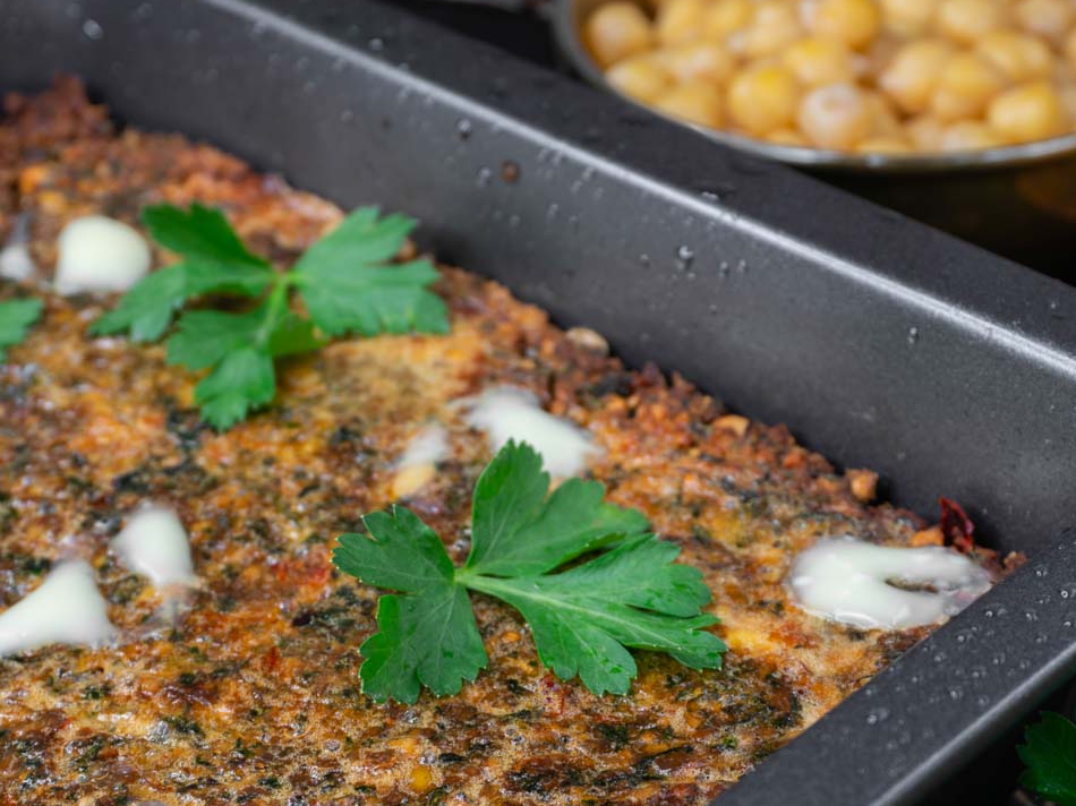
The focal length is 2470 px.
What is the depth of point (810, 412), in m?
0.33
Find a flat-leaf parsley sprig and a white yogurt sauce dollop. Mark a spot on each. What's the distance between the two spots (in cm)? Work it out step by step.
Flat-leaf parsley sprig: at (526, 582), depth ≈ 29.5 cm
White yogurt sauce dollop: at (870, 592), depth ≈ 30.1 cm
Difference in the image plane ≈ 4.2 cm
Depth difference = 30.1 − 29.5 = 0.6 cm
Total distance = √(difference in the image plane² + depth difference²) = √(4.2² + 0.6²) = 4.2 cm
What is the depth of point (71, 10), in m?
0.40
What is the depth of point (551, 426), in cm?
32.8
